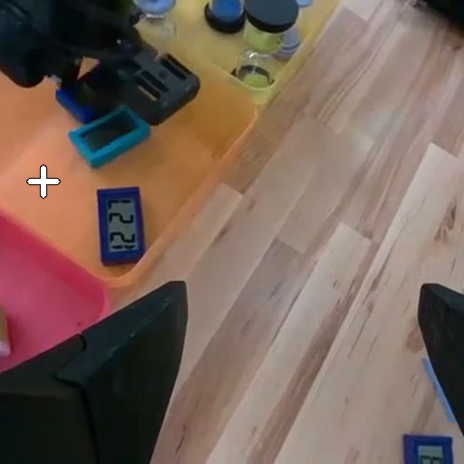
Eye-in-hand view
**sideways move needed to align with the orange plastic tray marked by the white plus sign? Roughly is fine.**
Left 199 mm.

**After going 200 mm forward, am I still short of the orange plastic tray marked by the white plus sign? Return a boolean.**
True

